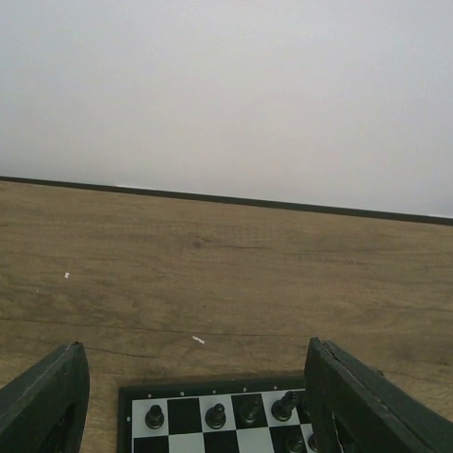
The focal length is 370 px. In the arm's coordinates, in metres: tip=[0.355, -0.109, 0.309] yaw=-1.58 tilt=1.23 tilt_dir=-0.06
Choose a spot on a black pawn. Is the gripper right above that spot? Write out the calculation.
Black pawn: at (155, 417)
Going straight down, the gripper lands: below the image
Offset right in the image ~ -0.006 m
Offset up in the image ~ 0.077 m
Image right, in the arm's axes = (cos(yaw), sin(yaw)) = (cos(-1.58), sin(-1.58)) = (-0.009, -1.000)
Image up, in the arm's axes = (-sin(yaw), cos(yaw)) = (1.000, -0.009)
Move = offset right * image right + offset up * image up = -0.006 * (-0.009, -1.000) + 0.077 * (1.000, -0.009) = (0.077, 0.005) m
Goal = tip + move = (0.355, -0.109) + (0.077, 0.005) = (0.432, -0.104) m
Distance to move = sqrt(0.077**2 + 0.005**2) = 0.077 m
Lined up (within 0.02 m)? 0.077 >= 0.02, so no
